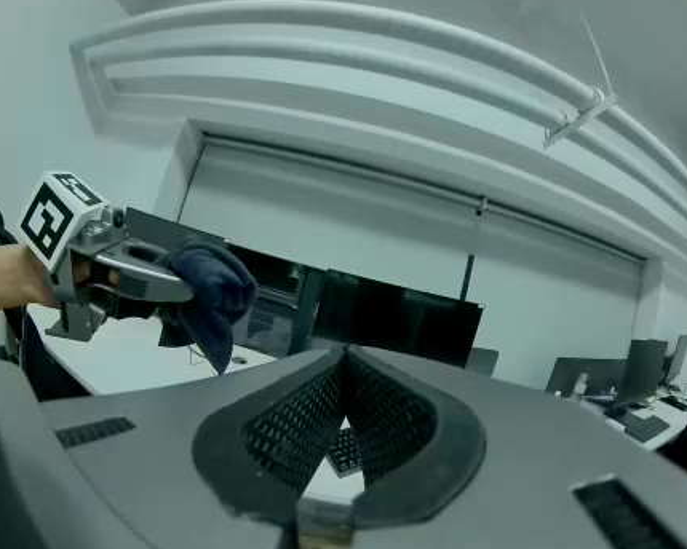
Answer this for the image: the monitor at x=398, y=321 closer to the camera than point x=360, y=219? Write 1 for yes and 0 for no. 1
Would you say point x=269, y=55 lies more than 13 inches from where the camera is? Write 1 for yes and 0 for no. 1
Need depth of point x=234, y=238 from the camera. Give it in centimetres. 132.4 centimetres.
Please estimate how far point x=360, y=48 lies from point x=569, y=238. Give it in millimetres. 1732 millimetres.
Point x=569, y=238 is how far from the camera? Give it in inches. 49.9 inches.
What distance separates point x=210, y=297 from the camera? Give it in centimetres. 23.0 centimetres.
